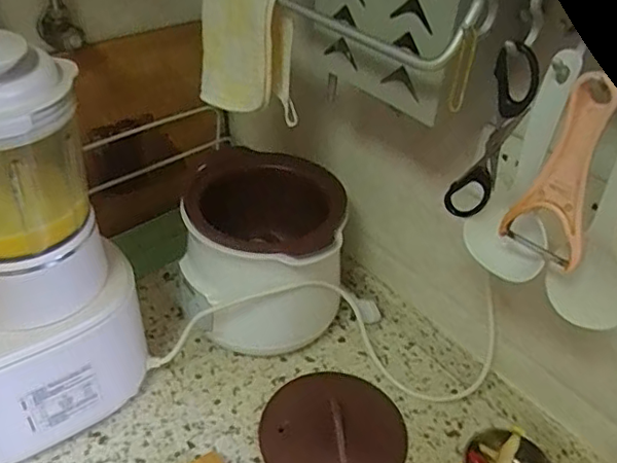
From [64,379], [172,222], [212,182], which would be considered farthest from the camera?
[172,222]

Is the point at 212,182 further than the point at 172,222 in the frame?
No

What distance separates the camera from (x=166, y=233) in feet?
3.027

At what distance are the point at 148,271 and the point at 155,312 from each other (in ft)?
0.312

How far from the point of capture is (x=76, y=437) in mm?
674

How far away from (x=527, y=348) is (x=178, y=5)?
2.266 feet

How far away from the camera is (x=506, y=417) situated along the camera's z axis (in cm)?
72.7

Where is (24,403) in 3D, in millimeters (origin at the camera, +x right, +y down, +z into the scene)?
(-282, 171, 594)

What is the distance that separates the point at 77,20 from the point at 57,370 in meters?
0.466

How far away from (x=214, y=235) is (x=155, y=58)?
1.075 ft

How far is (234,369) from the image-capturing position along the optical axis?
0.768m

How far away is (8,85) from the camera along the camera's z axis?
1.553 ft

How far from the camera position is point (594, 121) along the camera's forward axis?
0.394 meters

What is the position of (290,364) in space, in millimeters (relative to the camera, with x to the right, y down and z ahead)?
(-23, 173, 778)

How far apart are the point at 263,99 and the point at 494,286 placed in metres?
0.338

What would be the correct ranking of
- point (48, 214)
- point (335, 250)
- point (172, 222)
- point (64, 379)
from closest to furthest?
point (48, 214)
point (64, 379)
point (335, 250)
point (172, 222)

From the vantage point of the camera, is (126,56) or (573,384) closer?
(573,384)

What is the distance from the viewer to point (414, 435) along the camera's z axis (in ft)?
2.318

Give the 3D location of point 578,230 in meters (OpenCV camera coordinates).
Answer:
(0.194, 0.000, 0.430)

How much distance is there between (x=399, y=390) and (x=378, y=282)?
0.160 m

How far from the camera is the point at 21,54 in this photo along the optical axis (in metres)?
0.493

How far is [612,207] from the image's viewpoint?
1.328ft

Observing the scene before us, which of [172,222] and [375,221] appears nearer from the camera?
[375,221]
